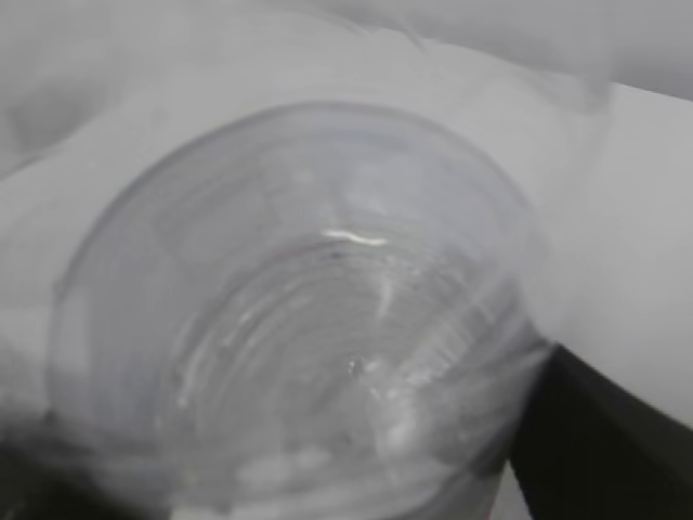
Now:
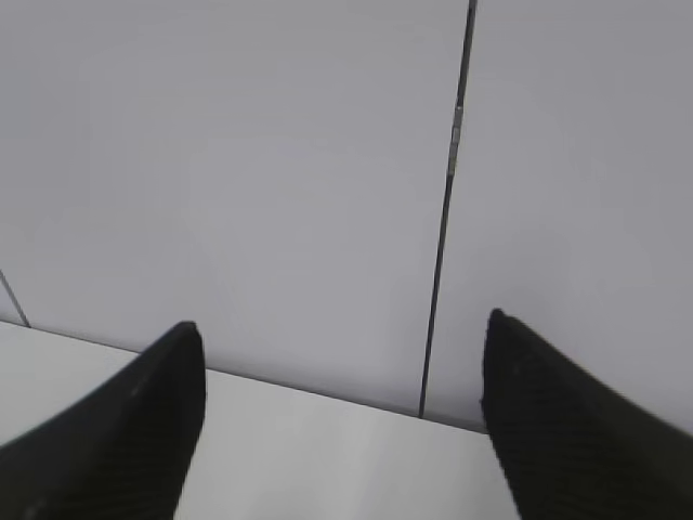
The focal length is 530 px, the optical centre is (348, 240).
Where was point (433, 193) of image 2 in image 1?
out of view
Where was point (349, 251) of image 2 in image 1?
out of view
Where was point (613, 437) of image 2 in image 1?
on the gripper
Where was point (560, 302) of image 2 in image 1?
out of view
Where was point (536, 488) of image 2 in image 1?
on the gripper
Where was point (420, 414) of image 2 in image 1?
out of view
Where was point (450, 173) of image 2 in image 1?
out of view
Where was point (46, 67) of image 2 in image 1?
out of view
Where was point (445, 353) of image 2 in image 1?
out of view
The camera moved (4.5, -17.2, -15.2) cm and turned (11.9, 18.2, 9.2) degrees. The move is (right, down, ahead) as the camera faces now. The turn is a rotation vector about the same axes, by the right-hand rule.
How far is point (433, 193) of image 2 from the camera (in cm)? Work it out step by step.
In image 1: out of view, so can't triangulate
Depth by eye ≈ 33.4 cm
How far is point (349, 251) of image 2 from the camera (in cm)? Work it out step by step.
In image 1: out of view, so can't triangulate
Depth by eye ≈ 38.4 cm
